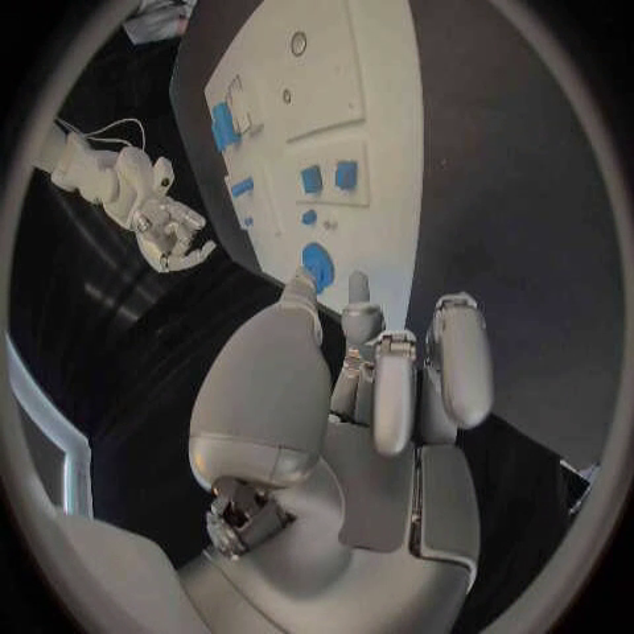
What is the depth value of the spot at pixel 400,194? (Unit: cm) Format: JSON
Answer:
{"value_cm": 13.5}
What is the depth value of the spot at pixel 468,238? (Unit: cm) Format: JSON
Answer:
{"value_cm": 11.5}
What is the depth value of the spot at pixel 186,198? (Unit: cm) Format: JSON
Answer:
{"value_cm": 45.8}
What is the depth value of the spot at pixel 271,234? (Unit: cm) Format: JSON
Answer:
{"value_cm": 30.1}
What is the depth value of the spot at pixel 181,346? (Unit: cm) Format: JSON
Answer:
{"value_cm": 70.0}
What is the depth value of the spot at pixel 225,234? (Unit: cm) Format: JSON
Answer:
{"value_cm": 49.2}
